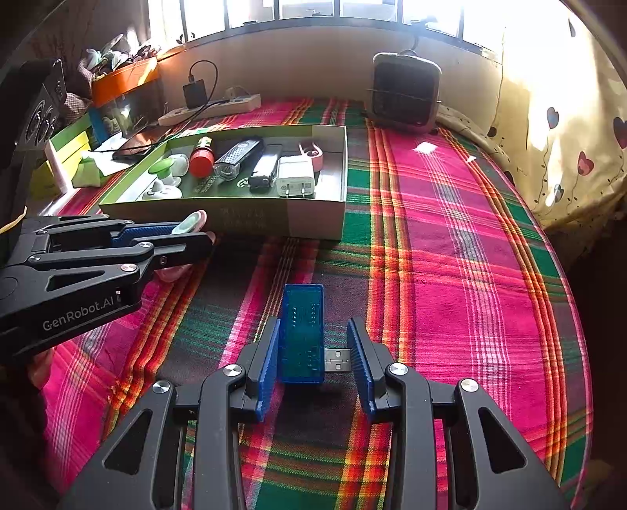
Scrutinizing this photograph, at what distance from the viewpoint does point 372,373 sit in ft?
0.249

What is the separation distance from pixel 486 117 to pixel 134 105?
91.0 centimetres

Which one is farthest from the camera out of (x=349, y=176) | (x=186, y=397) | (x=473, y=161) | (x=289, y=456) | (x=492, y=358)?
(x=473, y=161)

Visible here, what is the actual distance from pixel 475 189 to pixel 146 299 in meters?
0.345

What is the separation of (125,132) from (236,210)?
642 mm

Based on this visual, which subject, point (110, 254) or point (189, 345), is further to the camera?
point (189, 345)

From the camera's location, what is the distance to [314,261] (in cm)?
16.4

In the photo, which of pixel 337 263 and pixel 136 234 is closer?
pixel 136 234

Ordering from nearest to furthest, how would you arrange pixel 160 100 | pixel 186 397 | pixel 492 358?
pixel 186 397 → pixel 492 358 → pixel 160 100

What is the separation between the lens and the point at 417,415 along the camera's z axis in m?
0.055

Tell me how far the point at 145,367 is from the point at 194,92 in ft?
1.858

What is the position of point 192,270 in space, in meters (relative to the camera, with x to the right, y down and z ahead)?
(-0.087, 0.005, 0.163)

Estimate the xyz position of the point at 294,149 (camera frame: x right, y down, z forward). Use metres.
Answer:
(-0.020, -0.135, 0.265)

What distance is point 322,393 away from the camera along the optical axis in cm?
11.1

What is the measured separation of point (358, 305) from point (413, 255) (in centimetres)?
6.0

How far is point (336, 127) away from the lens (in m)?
0.240

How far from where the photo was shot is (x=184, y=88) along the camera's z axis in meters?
0.388

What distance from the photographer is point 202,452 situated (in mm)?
42

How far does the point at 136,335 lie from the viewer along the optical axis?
0.128 meters

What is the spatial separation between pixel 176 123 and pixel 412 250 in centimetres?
57.2

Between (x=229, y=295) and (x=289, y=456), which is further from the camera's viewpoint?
(x=229, y=295)

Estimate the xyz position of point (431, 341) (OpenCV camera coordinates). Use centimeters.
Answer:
(7.0, 4.6, 12.5)

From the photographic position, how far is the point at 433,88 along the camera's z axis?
0.259 m
